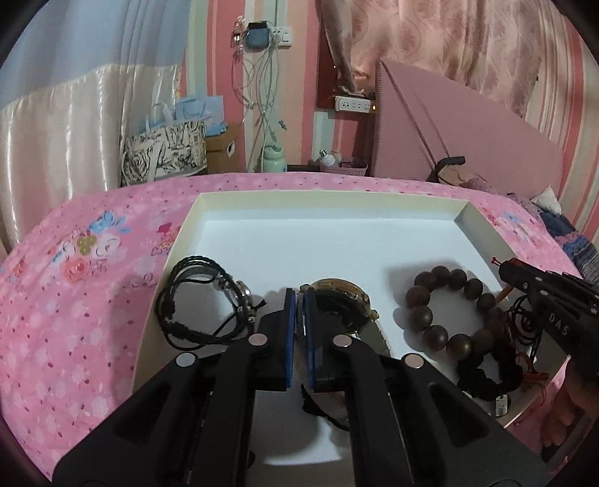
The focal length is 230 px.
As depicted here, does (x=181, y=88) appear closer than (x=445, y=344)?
No

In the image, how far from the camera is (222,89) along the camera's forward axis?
2.430 ft

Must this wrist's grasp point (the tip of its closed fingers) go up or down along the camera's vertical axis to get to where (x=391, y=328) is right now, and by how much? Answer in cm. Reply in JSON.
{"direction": "down", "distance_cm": 2.9}

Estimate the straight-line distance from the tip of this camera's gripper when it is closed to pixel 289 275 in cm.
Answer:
5.4

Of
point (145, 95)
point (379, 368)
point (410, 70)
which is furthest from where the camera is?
point (410, 70)

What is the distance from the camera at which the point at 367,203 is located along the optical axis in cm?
23.6

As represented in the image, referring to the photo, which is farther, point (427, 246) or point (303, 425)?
point (427, 246)

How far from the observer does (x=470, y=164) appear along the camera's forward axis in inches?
34.13

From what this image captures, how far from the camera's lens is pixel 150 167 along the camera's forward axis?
458 mm

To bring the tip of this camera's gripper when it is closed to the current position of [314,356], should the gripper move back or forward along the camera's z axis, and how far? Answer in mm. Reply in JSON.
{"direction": "back", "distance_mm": 59}

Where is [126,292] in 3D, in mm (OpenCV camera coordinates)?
(-145, 45, 153)

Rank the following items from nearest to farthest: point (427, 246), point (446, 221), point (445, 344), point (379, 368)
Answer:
point (379, 368) < point (445, 344) < point (427, 246) < point (446, 221)

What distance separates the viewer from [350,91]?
78.5 centimetres

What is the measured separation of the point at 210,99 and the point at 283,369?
0.95m

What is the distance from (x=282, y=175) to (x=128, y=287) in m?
0.24

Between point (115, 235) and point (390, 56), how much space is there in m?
1.04

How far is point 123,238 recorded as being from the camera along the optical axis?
19.8 centimetres

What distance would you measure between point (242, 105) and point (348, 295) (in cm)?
90.7

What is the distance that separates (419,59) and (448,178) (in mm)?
548

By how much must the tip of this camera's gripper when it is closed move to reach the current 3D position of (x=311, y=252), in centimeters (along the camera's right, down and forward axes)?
(1.1, -2.3, 7.3)

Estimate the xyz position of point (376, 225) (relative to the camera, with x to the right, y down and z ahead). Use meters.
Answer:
(0.083, -0.015, 0.238)

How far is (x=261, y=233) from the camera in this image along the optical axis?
0.22 m

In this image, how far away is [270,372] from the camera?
0.215 ft

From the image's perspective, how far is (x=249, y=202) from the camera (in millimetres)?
223

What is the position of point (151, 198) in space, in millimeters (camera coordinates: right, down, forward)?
(-193, -53, 256)

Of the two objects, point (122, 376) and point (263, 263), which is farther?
point (263, 263)

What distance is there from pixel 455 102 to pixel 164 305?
3.878 feet
